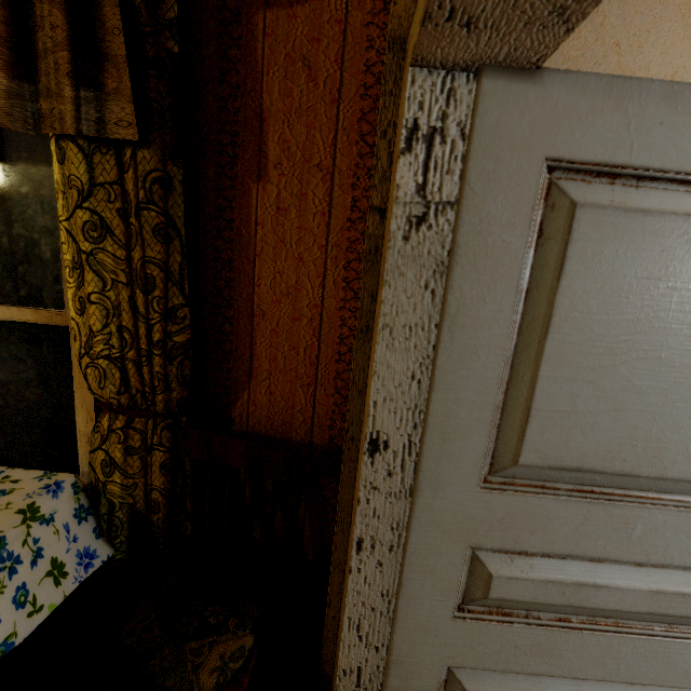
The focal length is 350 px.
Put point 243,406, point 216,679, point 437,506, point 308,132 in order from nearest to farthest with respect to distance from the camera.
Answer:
point 437,506 < point 216,679 < point 308,132 < point 243,406

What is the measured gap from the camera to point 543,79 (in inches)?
24.1

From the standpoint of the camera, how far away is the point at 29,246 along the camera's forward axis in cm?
136

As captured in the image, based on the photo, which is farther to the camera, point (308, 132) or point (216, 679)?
point (308, 132)

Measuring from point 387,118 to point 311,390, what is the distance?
3.17ft

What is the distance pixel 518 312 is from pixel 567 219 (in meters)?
0.19

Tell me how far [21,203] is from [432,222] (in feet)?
5.21

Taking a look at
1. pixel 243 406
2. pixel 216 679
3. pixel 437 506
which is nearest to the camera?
pixel 437 506

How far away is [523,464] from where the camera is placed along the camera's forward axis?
2.53 ft

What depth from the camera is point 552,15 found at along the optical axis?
1.60 ft

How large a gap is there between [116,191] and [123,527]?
49.4 inches

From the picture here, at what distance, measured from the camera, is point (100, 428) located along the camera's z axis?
1306 mm

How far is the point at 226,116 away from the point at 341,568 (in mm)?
1534

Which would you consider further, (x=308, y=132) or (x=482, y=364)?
(x=308, y=132)

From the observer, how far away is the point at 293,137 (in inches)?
47.8

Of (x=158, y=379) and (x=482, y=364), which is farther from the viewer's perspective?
(x=158, y=379)

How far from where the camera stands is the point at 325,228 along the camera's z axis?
50.2 inches

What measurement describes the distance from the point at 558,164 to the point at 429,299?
1.12 ft

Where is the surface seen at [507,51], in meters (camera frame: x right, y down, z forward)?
(0.27, -0.49, 0.57)

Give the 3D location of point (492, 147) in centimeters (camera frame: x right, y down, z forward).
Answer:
(27, -37, 64)

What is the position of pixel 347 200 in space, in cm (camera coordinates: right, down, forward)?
(1, -53, 125)

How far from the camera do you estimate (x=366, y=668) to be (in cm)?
94

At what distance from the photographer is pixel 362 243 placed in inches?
50.6
